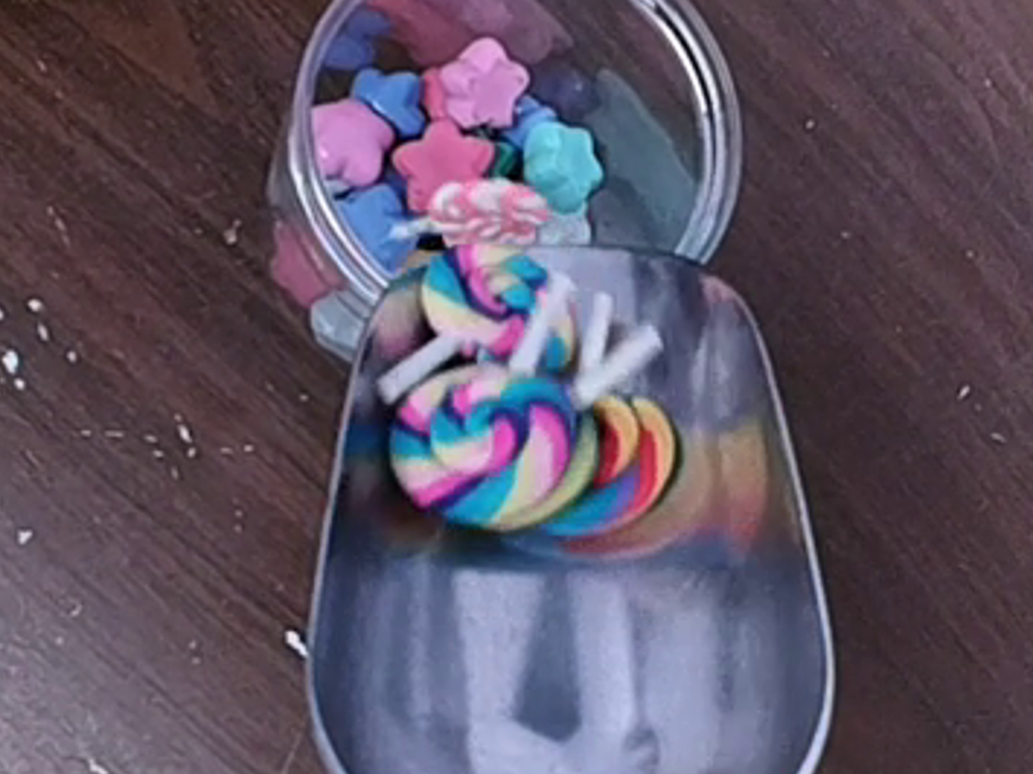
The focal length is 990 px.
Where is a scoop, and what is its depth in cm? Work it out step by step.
Pixel: (577, 728)
Endpoints: (309, 686), (830, 686)
Apparent size = 830 − 309 = 521 px
Physical size ≈ 5.9 cm
Distance = focal length × physical size / apparent size = 990 × 5.9 / 521 = 11.2 cm
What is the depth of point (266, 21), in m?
0.245
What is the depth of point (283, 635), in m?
0.246
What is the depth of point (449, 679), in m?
0.110
